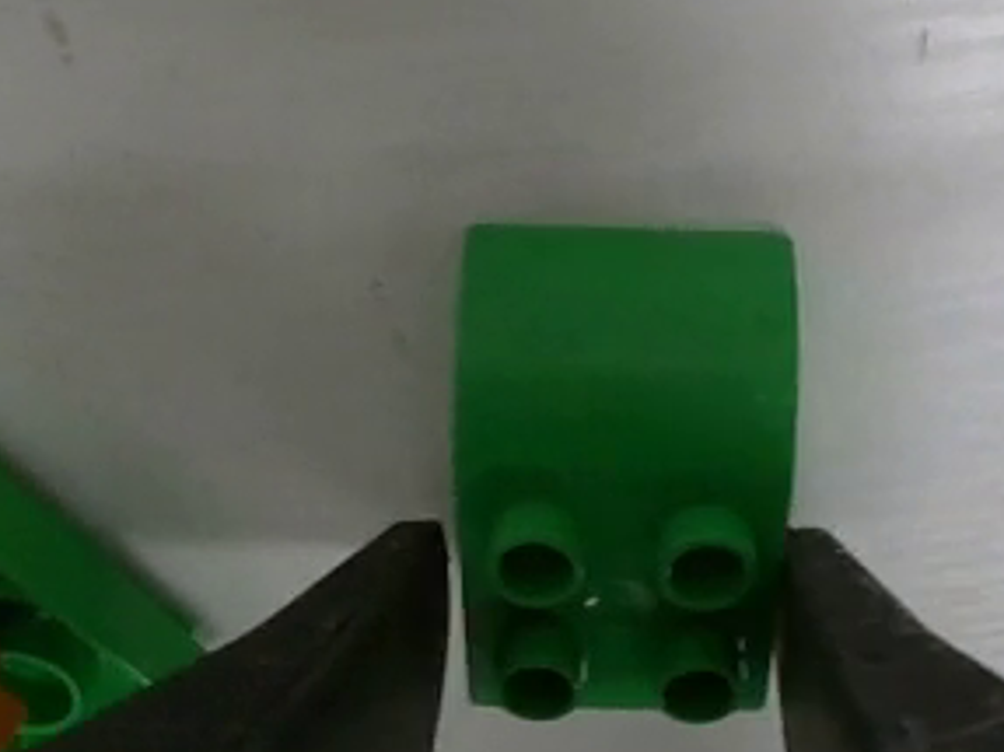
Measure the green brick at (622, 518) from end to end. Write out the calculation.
True span ≈ 5.0 cm
Edges: (619, 706), (629, 227)
Span in the image = √((629 - 619)² + (706 - 227)²) = 479 px
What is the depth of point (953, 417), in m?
0.146
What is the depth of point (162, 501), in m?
0.151
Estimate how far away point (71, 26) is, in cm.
12.0
